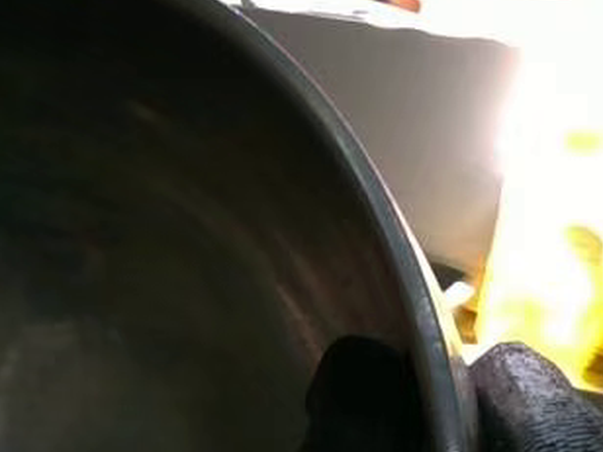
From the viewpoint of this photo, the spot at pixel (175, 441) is 13.0 cm away.
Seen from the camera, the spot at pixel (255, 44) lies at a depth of 8.9 cm.
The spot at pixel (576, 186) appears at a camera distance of 51.0 cm.
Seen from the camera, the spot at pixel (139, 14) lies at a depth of 10.3 cm.
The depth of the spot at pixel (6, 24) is 12.1 cm.
